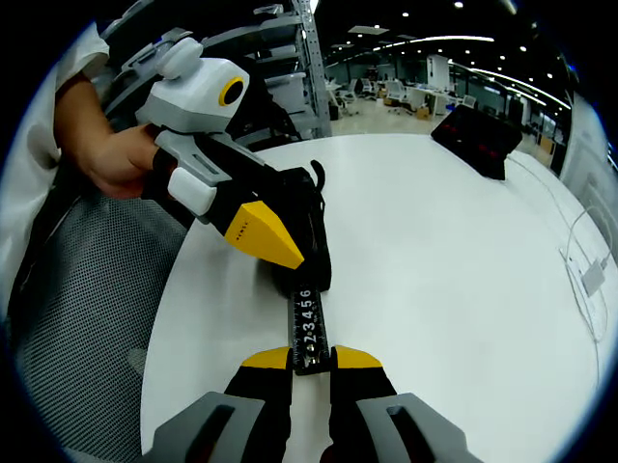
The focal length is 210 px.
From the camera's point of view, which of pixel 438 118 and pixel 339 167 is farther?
pixel 438 118

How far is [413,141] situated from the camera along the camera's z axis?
39.4 cm

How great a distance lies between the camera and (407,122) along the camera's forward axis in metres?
2.652

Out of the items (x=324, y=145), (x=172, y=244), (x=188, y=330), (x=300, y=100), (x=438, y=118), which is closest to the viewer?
(x=188, y=330)

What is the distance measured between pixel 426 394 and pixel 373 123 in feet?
10.769

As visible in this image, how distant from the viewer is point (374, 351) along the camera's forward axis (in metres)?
0.131

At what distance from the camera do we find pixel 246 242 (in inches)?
5.01

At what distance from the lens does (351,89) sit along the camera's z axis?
368.2 cm

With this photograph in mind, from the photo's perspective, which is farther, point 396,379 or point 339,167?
point 339,167

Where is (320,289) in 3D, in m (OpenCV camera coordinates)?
(0.007, 0.037, 0.164)

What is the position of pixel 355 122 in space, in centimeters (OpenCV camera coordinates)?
(69.0, -194.0, 274.8)

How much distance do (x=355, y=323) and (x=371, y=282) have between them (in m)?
0.041

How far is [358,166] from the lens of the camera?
315 millimetres

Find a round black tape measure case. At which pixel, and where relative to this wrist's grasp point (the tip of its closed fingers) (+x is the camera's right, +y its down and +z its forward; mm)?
(307, 232), offset (-7, -71, 26)

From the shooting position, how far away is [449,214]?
21.5cm

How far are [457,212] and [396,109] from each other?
14.415 feet

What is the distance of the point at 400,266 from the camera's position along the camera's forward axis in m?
0.177

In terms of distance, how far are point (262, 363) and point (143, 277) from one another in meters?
0.230
